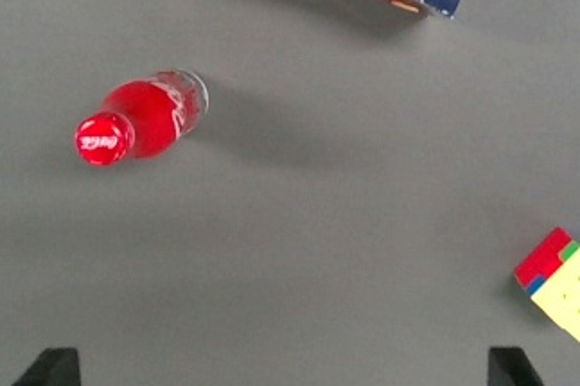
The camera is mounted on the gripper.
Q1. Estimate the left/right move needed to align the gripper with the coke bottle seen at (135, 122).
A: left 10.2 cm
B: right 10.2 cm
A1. A

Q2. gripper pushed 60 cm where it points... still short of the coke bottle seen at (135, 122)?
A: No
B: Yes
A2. A

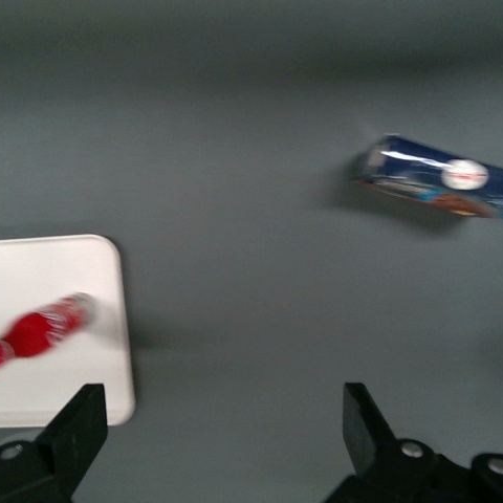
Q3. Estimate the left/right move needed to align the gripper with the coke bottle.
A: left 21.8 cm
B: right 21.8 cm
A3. A

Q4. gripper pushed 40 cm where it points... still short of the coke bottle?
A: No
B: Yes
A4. A

